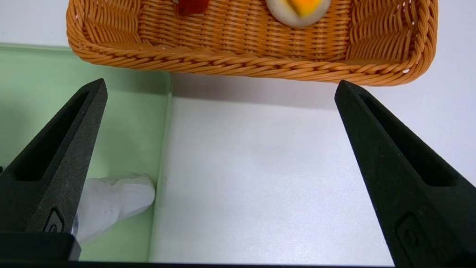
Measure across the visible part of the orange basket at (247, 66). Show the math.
Real size ≈ 29.6 cm
Edge pixels: (66, 10), (438, 10)
Size in pixels = 438 - 66 = 372 px
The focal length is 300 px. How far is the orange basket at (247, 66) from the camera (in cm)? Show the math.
Depth = focal length × real size / size in pixels = 300 × 29.6 / 372 = 23.9 cm
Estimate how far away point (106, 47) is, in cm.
25.5
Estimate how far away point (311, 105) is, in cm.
31.1
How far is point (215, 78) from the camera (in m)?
0.33
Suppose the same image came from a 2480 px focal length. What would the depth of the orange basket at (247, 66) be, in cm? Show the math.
Depth = focal length × real size / size in pixels = 2480 × 29.6 / 372 = 197.3 cm
